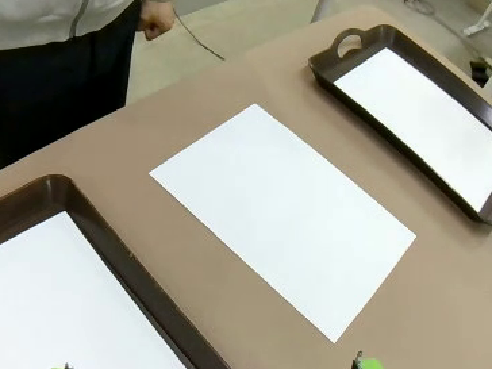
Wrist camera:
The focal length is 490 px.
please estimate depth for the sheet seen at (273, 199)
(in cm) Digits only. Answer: 60.3
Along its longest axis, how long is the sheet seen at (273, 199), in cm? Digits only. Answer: 29.5
